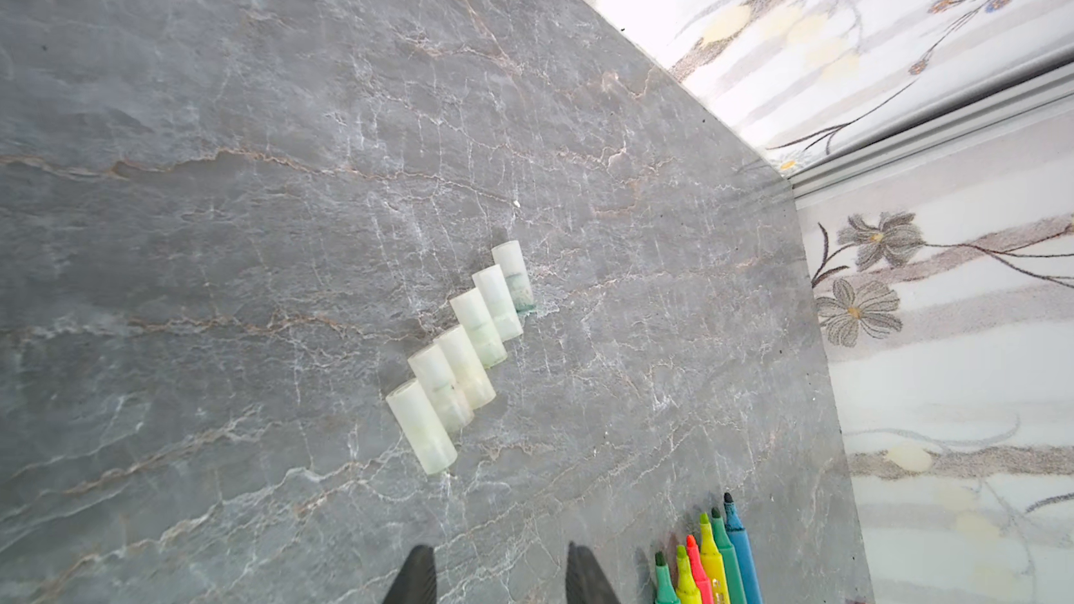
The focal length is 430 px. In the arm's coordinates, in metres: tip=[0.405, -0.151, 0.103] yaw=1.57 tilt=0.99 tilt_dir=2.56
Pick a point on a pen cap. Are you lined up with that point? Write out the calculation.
Pen cap: pixel (406, 399)
Spot straight below the gripper: (341, 526)
Offset right in the image ≈ 0.016 m
Offset up in the image ≈ 0.044 m
Image right, in the arm's axes = (cos(yaw), sin(yaw)) = (cos(1.57), sin(1.57)) = (0.001, 1.000)
Image up, in the arm's axes = (-sin(yaw), cos(yaw)) = (-1.000, 0.001)
Move = offset right × image right + offset up × image up = 0.016 × (0.001, 1.000) + 0.044 × (-1.000, 0.001) = (-0.044, 0.016) m
New position = tip + move = (0.405, -0.151) + (-0.044, 0.016) = (0.361, -0.135) m
Length of the move = √((-0.044)² + 0.016²) = 0.047 m
Lined up (within 0.02 m)? 0.047 ≥ 0.02, so no
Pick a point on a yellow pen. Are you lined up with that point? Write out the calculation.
Yellow pen: pixel (711, 560)
Spot straight below the gripper: (341, 526)
Offset right in the image ≈ 0.259 m
Offset up in the image ≈ -0.040 m
Image right, in the arm's axes = (cos(yaw), sin(yaw)) = (cos(1.57), sin(1.57)) = (0.001, 1.000)
Image up, in the arm's axes = (-sin(yaw), cos(yaw)) = (-1.000, 0.001)
Move = offset right × image right + offset up × image up = 0.259 × (0.001, 1.000) + (-0.040) × (-1.000, 0.001) = (0.040, 0.259) m
New position = tip + move = (0.405, -0.151) + (0.040, 0.259) = (0.445, 0.108) m
Length of the move = √(0.040² + 0.259²) = 0.262 m
Lined up (within 0.02 m)? 0.262 ≥ 0.02, so no
